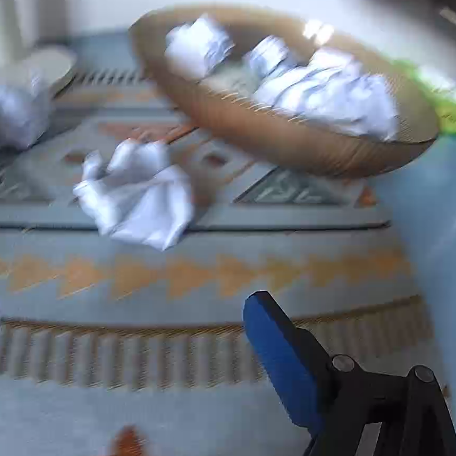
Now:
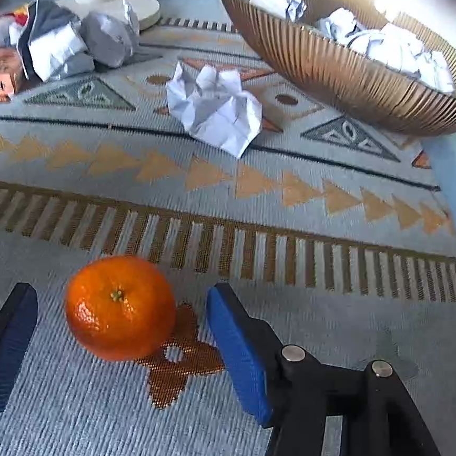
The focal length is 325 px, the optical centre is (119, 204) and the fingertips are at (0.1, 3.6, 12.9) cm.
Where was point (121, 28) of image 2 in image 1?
[28, 106]
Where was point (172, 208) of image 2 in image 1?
[103, 321]
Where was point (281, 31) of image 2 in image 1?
[201, 99]
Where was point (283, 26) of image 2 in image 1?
[203, 95]
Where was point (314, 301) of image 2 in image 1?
[265, 395]
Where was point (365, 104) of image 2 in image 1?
[300, 161]
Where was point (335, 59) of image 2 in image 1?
[264, 126]
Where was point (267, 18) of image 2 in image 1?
[186, 85]
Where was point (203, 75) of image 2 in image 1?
[121, 156]
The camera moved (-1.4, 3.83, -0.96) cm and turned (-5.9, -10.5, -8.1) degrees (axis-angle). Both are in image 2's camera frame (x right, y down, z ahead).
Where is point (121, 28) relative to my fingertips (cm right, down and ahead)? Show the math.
Same point in image 1: (28, 106)
Lens distortion: too large to triangulate
Depth ≈ 22.9 cm
Right of the camera ≈ 0.2 cm
Down from the camera ≈ -13.9 cm
Offset = (right, down, depth) - fingertips = (0.2, -13.9, 22.9) - (0.1, 3.6, 12.9) = (0.1, -17.5, 10.0) cm
Between the fingers? no
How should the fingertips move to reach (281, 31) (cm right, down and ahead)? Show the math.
Same point in image 1: (201, 99)
Lens distortion: too large to triangulate
Depth ≈ 15.3 cm
Right of the camera ≈ 9.5 cm
Down from the camera ≈ -10.1 cm
Offset = (right, down, depth) - fingertips = (9.5, -10.1, 15.3) - (0.1, 3.6, 12.9) = (9.4, -13.7, 2.4) cm
Between the fingers? no
